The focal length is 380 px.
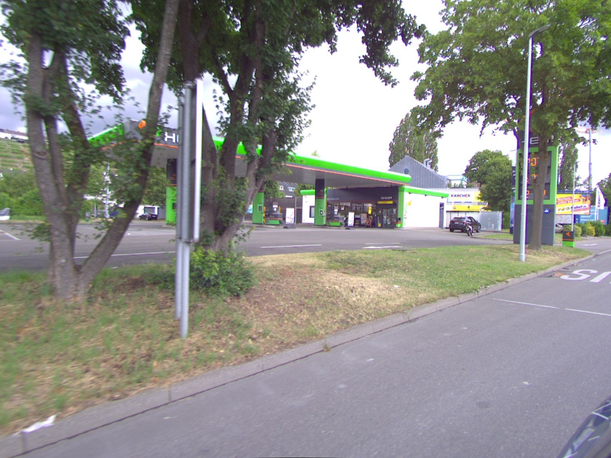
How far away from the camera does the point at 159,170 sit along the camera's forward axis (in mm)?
4637

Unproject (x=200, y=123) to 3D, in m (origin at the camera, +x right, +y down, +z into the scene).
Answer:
(-1.09, -1.04, 3.89)

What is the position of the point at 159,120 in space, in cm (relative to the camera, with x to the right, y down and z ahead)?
(-171, -122, 440)

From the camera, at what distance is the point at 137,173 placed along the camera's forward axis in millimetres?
4557

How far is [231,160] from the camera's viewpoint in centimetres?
662

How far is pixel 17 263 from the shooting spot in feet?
18.5

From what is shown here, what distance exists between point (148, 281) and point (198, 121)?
2952 mm

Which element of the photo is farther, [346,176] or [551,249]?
[346,176]

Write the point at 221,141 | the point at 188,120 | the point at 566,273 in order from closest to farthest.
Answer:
the point at 188,120
the point at 221,141
the point at 566,273

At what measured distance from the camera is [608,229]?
5135 centimetres

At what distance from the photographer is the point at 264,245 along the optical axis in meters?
12.6

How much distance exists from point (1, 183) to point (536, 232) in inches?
3104

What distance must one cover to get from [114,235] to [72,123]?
5.31 ft

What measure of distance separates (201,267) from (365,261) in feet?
16.8

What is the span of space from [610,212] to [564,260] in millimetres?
55724

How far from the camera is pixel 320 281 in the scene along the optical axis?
718 cm

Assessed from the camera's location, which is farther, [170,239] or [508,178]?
[508,178]

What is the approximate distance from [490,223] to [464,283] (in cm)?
3896

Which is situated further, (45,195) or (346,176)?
(346,176)

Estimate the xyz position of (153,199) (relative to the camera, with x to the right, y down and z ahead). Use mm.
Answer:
(-1979, -371, 4911)

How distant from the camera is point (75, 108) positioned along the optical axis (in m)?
4.27

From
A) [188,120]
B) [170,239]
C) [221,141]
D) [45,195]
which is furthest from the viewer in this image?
[221,141]

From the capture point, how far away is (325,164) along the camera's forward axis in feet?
97.2
